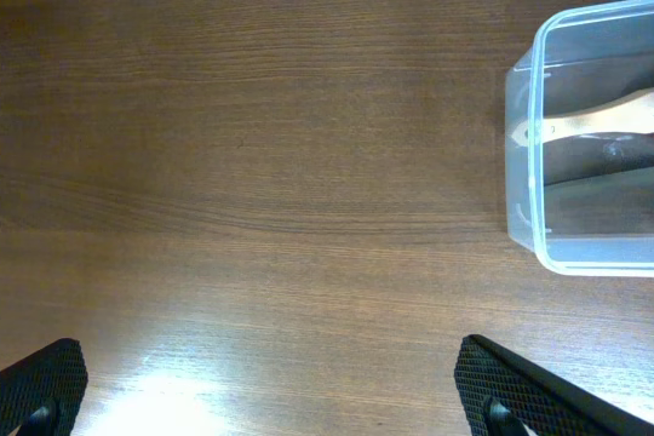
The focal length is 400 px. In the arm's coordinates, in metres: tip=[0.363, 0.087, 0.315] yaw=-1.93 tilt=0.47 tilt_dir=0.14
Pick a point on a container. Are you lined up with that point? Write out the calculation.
Container: pixel (583, 179)
Where the gripper would land: (346, 237)
Gap right in the image: about 0.214 m
Gap up in the image: about 0.061 m
Image right, in the arm's axes = (cos(yaw), sin(yaw)) = (cos(-1.93), sin(-1.93)) = (-0.352, -0.936)
Image up, in the arm's axes = (-sin(yaw), cos(yaw)) = (0.936, -0.352)
Move = gap right * image right + gap up * image up = 0.214 * (-0.352, -0.936) + 0.061 * (0.936, -0.352) = (-0.018, -0.222) m
New position = tip + move = (0.363, 0.087) + (-0.018, -0.222) = (0.345, -0.135) m
Distance to move = sqrt((-0.018)^2 + (-0.222)^2) = 0.223 m
Lined up (within 0.02 m)? 0.223 >= 0.02, so no
